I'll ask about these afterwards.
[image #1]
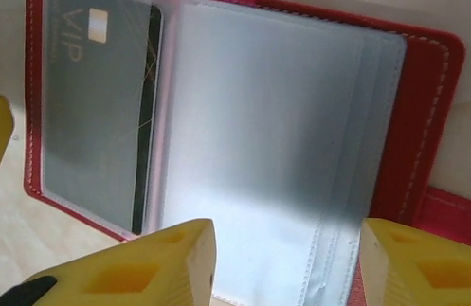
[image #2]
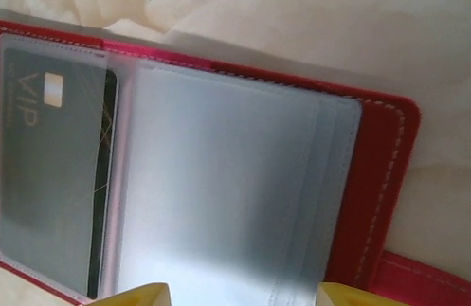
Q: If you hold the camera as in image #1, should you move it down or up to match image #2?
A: up
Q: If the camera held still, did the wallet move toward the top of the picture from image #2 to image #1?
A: yes
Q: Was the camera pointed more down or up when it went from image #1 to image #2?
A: up
